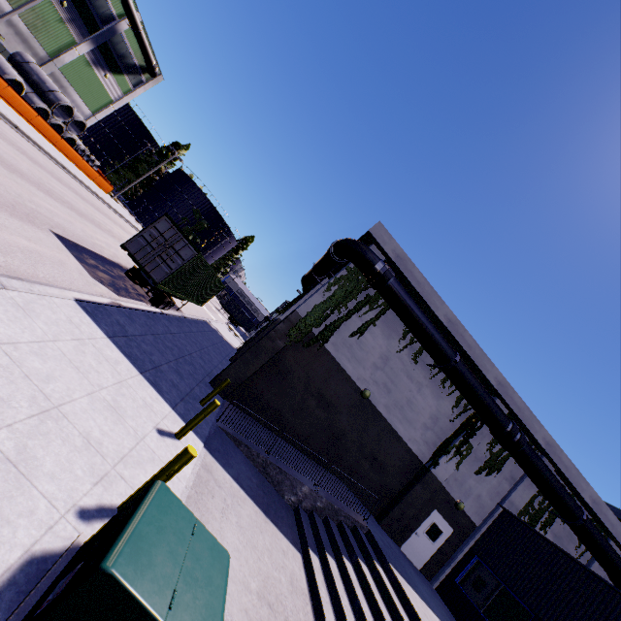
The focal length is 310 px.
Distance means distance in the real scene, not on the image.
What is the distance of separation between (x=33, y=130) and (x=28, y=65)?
29.8ft

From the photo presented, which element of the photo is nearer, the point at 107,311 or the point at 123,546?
the point at 123,546

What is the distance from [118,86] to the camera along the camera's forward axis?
123 ft

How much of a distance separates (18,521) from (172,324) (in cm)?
1326

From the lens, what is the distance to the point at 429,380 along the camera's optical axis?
1567 centimetres

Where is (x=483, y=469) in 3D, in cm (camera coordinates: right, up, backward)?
(865, -792, -1551)

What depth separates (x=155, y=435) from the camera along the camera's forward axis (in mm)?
6531

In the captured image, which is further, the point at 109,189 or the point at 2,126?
the point at 109,189

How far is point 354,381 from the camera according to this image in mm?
15008

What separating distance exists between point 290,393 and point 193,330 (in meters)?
8.74

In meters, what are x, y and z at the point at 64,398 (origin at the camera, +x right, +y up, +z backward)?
(-3.94, -1.41, -4.98)

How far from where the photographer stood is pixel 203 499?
6375 mm

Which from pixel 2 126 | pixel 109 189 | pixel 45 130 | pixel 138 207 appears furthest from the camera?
pixel 138 207

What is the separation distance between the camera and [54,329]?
6199 mm

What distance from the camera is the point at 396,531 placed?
14406mm

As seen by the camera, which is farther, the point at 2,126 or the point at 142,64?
the point at 142,64

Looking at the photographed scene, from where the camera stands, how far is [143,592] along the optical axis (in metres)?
2.38

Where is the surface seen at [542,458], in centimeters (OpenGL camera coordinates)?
(1195, -761, -1597)

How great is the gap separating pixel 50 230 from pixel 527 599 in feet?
74.5

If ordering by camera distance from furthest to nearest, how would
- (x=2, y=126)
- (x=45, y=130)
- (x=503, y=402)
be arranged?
(x=45, y=130), (x=2, y=126), (x=503, y=402)

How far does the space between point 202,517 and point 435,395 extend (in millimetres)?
12879

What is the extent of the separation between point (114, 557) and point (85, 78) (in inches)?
1876

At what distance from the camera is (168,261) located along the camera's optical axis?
13.4 metres
